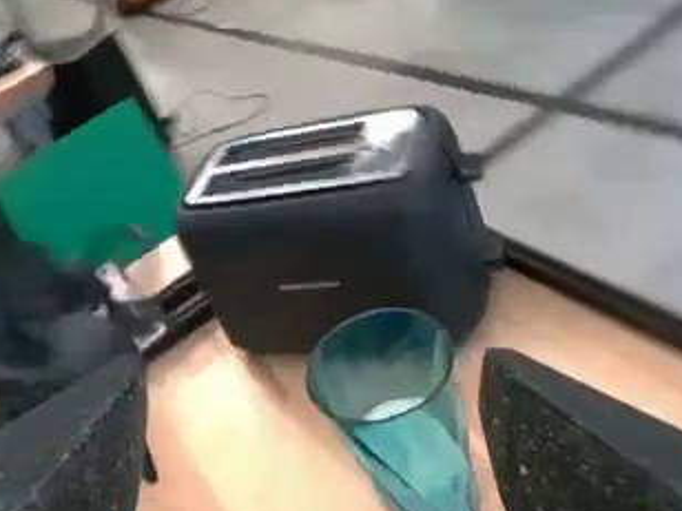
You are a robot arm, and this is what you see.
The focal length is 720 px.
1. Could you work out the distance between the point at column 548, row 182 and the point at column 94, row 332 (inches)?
76.4 inches
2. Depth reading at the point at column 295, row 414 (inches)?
24.9 inches
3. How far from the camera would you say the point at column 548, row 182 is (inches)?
85.0 inches
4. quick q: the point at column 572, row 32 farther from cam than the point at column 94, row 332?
yes
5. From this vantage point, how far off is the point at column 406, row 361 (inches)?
18.3 inches
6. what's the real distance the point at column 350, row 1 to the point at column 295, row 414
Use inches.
137.0 inches
